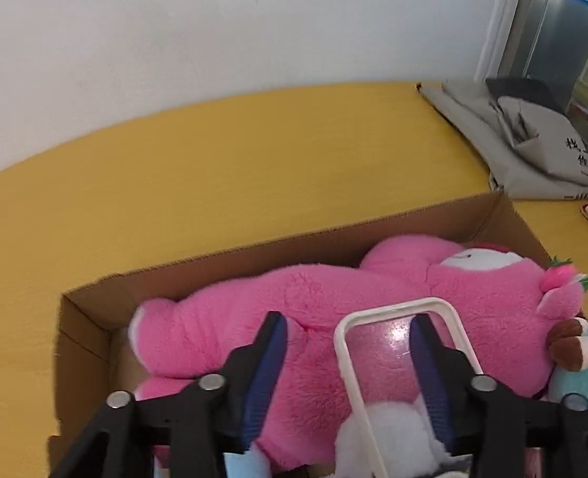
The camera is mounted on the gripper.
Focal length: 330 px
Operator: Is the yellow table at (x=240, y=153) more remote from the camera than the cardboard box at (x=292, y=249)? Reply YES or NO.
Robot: YES
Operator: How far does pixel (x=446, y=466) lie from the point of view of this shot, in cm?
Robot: Somewhere near 11.6 centimetres.
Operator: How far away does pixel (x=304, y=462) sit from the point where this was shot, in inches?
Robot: It's 6.6 inches away.
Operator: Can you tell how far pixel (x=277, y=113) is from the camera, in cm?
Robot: Close to 53.3 centimetres.
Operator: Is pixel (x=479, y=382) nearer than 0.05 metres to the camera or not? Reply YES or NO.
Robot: NO
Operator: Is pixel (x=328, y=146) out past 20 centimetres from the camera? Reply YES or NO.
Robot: YES
